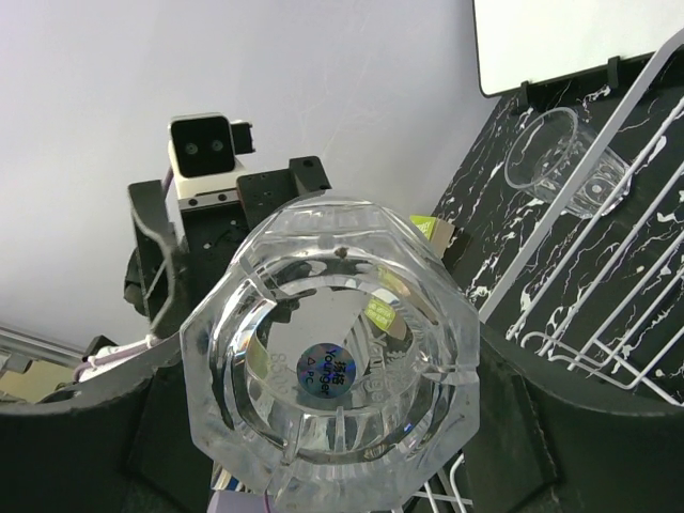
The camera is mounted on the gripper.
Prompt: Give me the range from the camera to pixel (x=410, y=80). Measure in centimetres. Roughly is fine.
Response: 69

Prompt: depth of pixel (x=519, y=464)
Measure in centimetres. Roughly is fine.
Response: 8

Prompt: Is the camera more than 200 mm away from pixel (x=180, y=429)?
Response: no

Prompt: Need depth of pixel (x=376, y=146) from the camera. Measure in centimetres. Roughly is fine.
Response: 72

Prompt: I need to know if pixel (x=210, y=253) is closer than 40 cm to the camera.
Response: yes

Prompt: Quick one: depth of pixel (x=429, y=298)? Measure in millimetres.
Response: 87

